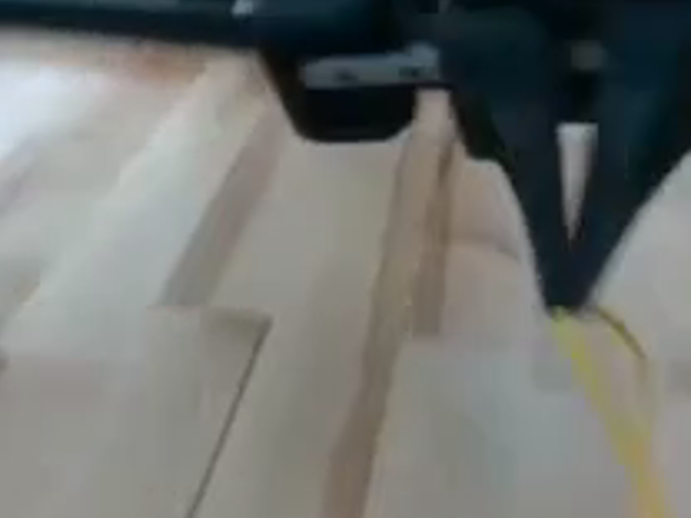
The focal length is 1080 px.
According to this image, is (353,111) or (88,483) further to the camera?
(353,111)

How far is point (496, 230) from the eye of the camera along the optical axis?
1.465ft

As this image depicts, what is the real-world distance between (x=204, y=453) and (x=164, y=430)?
0.016 meters

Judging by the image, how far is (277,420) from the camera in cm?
32.4

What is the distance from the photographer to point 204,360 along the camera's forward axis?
0.348 m

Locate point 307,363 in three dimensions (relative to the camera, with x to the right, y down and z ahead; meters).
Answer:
(-0.013, 0.034, 0.351)

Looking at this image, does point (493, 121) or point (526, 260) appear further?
point (526, 260)

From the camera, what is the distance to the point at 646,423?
13.31 inches

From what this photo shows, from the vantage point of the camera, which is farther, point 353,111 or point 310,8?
point 353,111

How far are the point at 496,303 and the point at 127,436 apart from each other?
0.488ft

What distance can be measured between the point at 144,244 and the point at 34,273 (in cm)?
4.6

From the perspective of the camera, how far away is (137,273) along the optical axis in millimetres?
396

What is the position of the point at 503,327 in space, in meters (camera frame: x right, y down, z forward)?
(0.053, 0.024, 0.382)

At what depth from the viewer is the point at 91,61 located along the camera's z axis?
23.51 inches

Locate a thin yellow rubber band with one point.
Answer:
[649, 489]

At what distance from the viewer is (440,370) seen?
0.355 metres

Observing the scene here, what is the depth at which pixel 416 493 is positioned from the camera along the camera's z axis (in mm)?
300

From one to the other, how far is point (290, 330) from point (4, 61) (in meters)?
0.309
